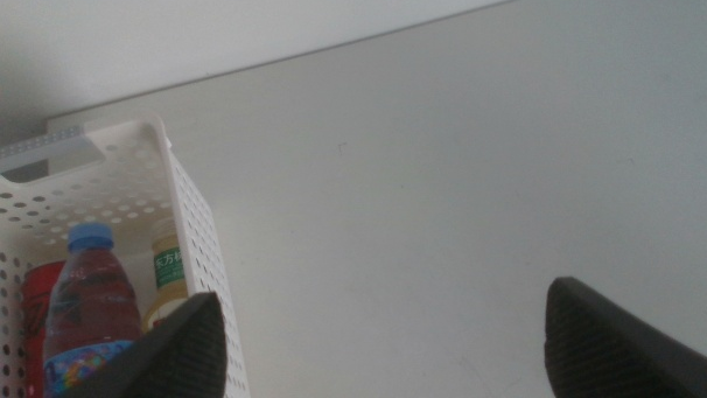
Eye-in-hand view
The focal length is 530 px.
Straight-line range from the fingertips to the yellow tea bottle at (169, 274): 36.3 centimetres.
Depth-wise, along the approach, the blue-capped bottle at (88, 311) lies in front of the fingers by 20.5 centimetres.
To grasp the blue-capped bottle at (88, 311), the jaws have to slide left.
